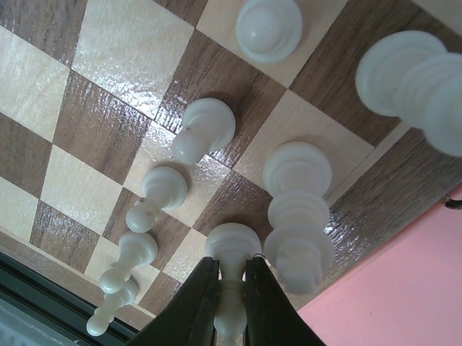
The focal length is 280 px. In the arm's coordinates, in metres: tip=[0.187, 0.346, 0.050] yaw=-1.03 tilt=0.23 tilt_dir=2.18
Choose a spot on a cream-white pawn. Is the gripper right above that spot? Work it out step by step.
Cream-white pawn: pixel (98, 322)
Where the gripper would land: (234, 272)
Error right in the image ≈ -0.054 m
Error up in the image ≈ -0.032 m
Image right, in the arm's axes = (cos(yaw), sin(yaw)) = (cos(-1.03), sin(-1.03)) = (0.515, -0.857)
Image up, in the arm's axes = (-sin(yaw), cos(yaw)) = (0.857, 0.515)
Move = error right × image right + error up × image up = -0.054 × (0.515, -0.857) + (-0.032) × (0.857, 0.515) = (-0.055, 0.030) m
Target = tip + move = (0.187, 0.346) + (-0.055, 0.030) = (0.132, 0.376) m
Length of the move = √((-0.055)² + 0.030²) = 0.063 m
Lined up (within 0.02 m)? 0.063 ≥ 0.02, so no
